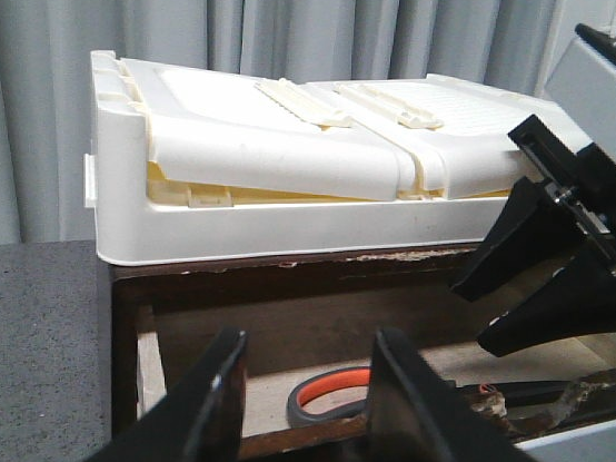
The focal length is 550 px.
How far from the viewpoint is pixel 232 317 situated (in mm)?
372

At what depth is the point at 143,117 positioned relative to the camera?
0.236 meters

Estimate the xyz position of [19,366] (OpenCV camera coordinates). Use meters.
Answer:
(-0.260, 0.122, 0.505)

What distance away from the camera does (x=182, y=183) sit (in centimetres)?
25.5

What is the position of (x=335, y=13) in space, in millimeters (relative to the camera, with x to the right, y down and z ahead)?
(39, -312, 780)

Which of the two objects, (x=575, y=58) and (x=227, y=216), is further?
(x=227, y=216)

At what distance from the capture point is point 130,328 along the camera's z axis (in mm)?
259

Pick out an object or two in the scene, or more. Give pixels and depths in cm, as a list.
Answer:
- white plastic crate [289, 176]: 27.1 cm
- scissors [330, 387]: 31.2 cm

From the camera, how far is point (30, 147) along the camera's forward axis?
2.310 feet

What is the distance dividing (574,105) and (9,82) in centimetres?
66.2

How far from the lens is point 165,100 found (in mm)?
290

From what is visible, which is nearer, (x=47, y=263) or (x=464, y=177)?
(x=464, y=177)

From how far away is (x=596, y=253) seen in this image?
24.3 cm

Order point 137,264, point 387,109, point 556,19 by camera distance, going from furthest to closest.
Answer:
point 556,19 → point 387,109 → point 137,264

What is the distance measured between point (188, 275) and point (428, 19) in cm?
73.4

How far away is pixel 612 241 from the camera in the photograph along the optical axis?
248mm

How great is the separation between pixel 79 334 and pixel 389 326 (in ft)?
1.076

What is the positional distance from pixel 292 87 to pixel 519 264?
0.711 feet
